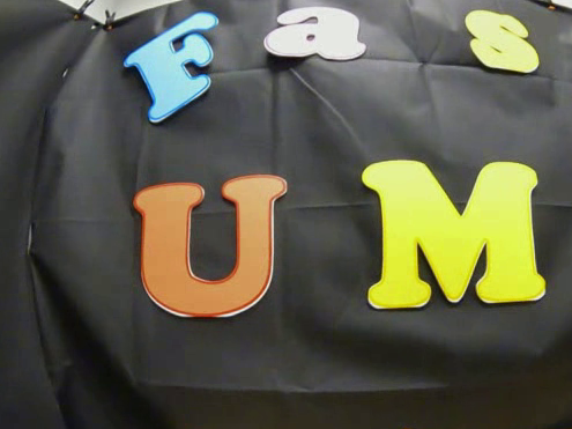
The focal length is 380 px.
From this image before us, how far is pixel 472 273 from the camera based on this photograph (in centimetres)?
56.6

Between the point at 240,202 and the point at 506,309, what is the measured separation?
0.521m

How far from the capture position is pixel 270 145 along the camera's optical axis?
27.21 inches

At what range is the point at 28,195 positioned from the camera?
2.298 feet

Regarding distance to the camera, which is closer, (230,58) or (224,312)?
(224,312)

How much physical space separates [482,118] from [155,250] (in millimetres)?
699

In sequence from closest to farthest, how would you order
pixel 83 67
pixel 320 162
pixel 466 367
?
pixel 466 367 → pixel 320 162 → pixel 83 67

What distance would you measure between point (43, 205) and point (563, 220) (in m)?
1.065

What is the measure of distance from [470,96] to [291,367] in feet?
2.298

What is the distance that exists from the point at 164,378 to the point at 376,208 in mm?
515

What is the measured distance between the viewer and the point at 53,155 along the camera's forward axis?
0.735 m

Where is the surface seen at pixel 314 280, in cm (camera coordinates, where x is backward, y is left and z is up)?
(-60.4, -4.8, -12.4)

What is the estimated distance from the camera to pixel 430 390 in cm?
53.1

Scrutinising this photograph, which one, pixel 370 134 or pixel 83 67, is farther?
pixel 83 67

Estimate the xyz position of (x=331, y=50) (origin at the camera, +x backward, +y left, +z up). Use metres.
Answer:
(-0.743, -0.089, 0.418)

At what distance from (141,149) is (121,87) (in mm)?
230

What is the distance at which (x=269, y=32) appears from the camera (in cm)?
77.5

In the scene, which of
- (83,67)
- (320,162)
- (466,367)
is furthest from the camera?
(83,67)

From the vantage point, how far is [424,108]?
2.214 ft

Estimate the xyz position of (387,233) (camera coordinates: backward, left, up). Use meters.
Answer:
(-0.607, -0.171, -0.032)

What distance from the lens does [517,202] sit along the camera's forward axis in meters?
0.590

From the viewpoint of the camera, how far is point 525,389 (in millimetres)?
494

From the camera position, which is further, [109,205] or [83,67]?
[83,67]
